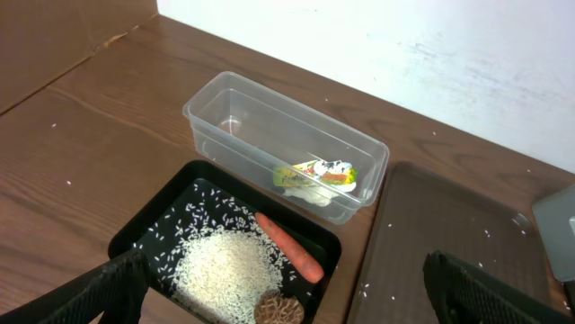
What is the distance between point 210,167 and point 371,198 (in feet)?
0.823

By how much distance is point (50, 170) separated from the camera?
1.467 ft

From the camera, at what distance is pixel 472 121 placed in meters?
0.672

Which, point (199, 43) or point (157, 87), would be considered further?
point (199, 43)

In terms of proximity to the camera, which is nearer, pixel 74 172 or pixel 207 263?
pixel 207 263

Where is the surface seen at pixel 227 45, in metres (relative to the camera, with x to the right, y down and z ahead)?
(-0.154, -0.291, 0.724)

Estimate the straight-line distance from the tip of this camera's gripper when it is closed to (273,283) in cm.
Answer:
34.1

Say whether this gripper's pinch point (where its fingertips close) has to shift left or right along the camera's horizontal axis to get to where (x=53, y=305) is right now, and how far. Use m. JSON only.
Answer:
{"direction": "left", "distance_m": 0.048}

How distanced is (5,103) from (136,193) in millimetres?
294

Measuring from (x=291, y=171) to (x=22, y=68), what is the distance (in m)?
0.504

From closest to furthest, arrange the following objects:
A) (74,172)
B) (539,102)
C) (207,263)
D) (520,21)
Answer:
(207,263) < (74,172) < (520,21) < (539,102)

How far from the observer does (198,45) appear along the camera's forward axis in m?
0.702

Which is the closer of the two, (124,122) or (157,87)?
(124,122)

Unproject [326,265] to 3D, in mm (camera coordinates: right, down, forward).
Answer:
(55, 155, 437)

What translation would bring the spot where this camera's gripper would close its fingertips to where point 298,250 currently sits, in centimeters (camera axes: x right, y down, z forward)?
(1.4, 9.3, 32.4)

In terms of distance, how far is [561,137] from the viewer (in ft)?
2.062

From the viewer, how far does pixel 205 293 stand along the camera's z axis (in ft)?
1.260

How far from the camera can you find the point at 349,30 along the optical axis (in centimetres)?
61.8

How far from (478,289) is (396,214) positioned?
469 mm

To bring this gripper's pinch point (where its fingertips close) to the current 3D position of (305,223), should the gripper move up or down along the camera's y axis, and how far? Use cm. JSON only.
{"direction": "down", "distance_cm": 5.8}

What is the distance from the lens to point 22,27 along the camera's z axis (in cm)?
47.4

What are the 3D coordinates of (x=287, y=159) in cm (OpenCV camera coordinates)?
(-0.5, -0.5, 54.0)

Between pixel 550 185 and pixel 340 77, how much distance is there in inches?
20.56

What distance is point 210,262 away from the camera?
1.340 feet

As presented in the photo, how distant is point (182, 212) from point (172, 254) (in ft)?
0.210

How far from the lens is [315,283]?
418 millimetres

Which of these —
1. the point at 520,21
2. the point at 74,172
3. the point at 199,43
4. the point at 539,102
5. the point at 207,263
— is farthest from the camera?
the point at 199,43
